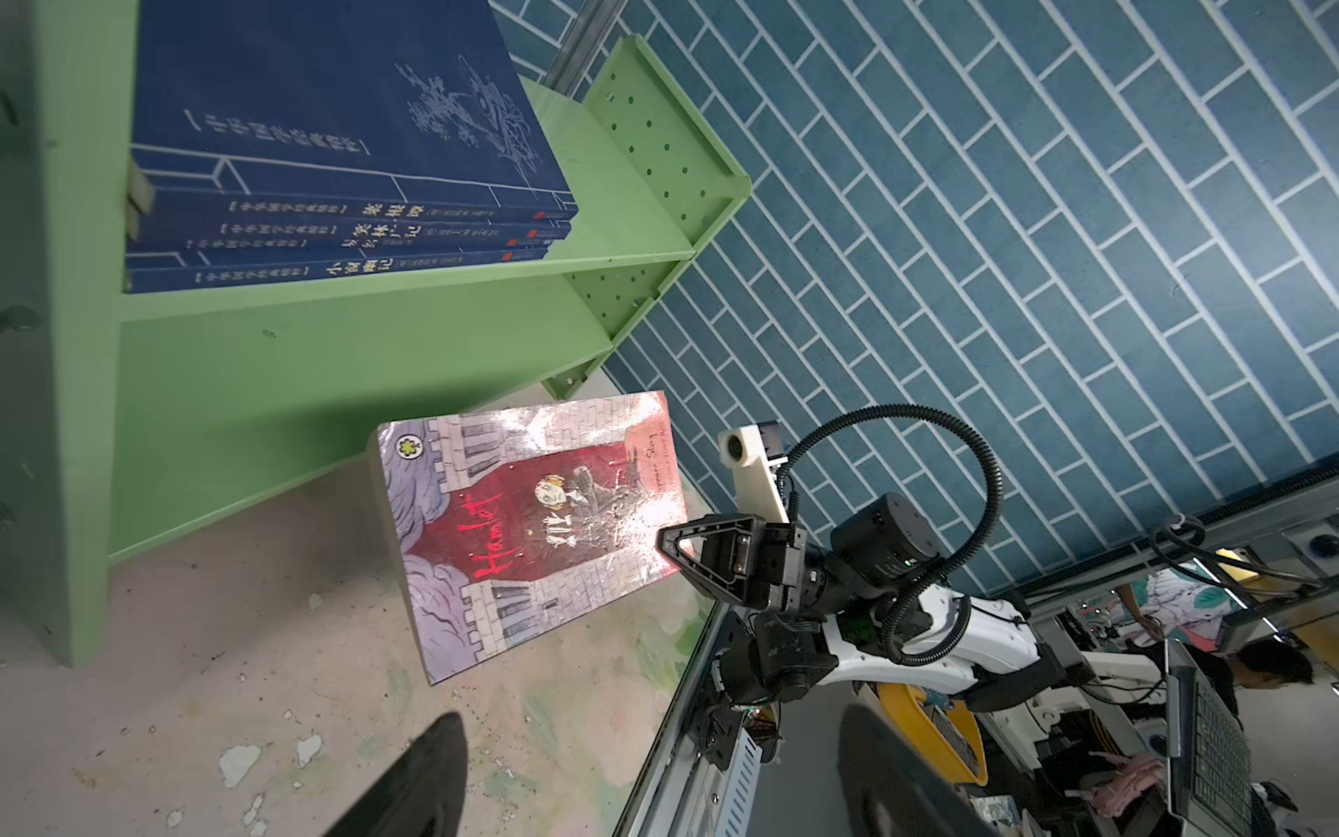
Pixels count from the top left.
Operator: Listing the dark blue book near x=188, y=268 and the red book near x=532, y=498 by position from left to right, someone accidentally reversed the order. Which ended up last, the dark blue book near x=188, y=268 or the red book near x=532, y=498?
Robot: the dark blue book
Operator: For an arm entering from the right edge of the camera's view, which of the dark blue book near x=188, y=268 or the red book near x=532, y=498 is first in line?
Robot: the red book
